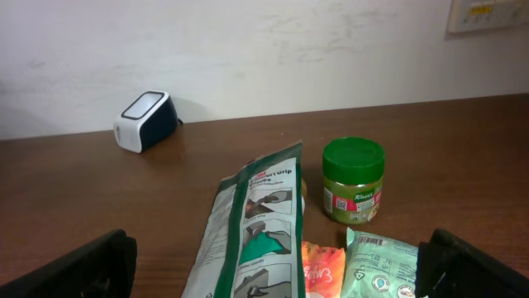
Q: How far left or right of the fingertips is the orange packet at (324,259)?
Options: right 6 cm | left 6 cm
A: right 6 cm
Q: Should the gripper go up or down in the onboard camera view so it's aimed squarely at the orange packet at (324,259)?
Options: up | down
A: down
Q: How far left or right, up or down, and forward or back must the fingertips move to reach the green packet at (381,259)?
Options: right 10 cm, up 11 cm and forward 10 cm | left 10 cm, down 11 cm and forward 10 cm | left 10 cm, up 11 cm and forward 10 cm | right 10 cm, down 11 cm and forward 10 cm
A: right 10 cm, down 11 cm and forward 10 cm
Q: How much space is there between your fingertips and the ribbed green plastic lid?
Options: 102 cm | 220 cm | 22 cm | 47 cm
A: 22 cm
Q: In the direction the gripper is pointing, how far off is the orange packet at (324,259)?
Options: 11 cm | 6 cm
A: 11 cm
